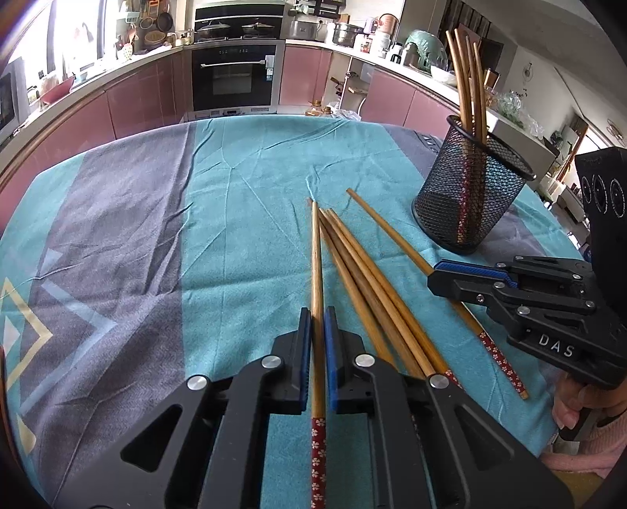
Judging from the image, how far is pixel (x=412, y=255) from the tabletop seen at (x=235, y=235), in cm?
13cm.
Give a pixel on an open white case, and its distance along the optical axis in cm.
This image doesn't seem to have an open white case in it.
